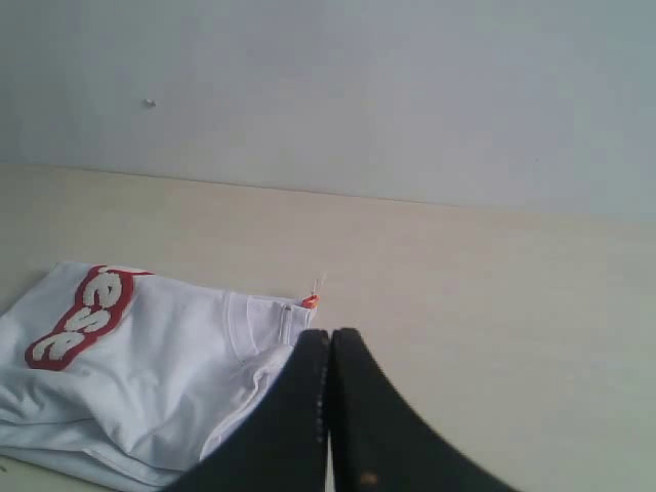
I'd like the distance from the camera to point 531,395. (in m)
around 0.444 m
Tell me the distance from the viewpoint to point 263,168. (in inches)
around 30.4 in
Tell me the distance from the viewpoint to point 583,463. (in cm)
around 39.0 cm
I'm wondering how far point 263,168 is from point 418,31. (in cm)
around 30.7 cm
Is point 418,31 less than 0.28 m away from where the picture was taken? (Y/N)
N
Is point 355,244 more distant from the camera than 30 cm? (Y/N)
Y
